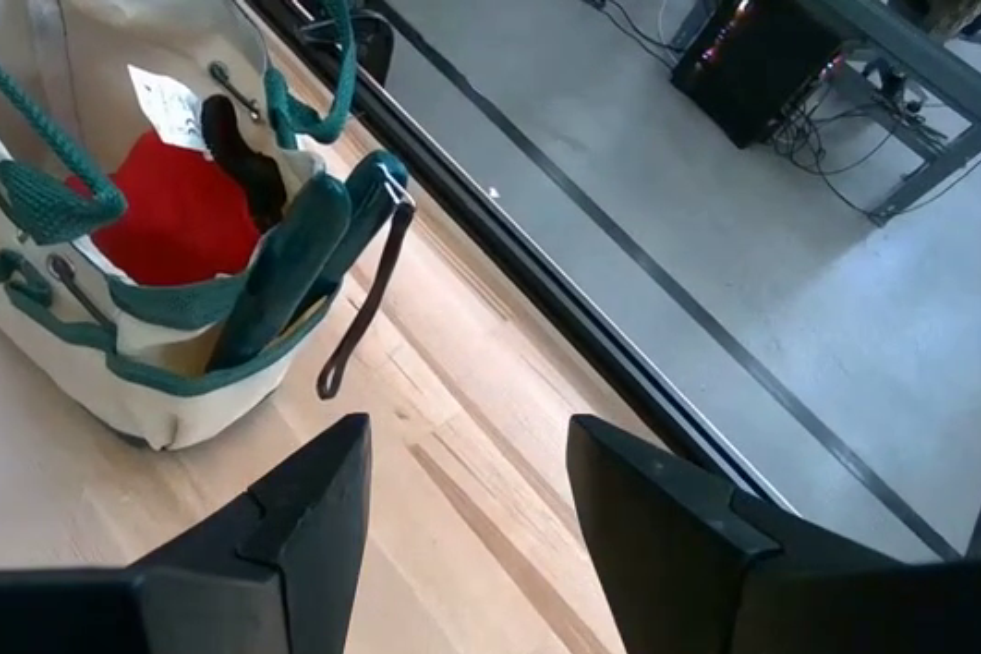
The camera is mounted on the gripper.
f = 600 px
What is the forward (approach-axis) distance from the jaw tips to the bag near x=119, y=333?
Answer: Something like 8 cm.
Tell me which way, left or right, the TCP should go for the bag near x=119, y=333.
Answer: Left.
